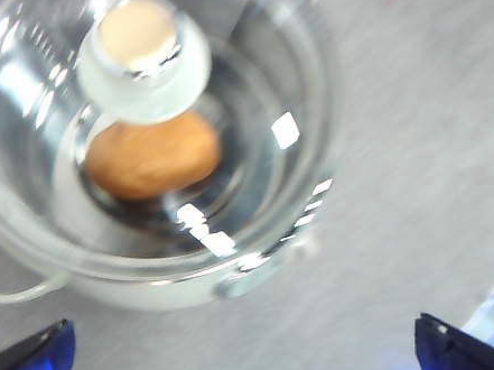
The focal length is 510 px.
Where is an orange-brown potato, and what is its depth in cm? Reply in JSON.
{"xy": [150, 157], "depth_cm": 34.8}
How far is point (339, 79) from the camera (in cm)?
32.3
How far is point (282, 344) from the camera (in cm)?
42.7
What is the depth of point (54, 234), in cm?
30.2
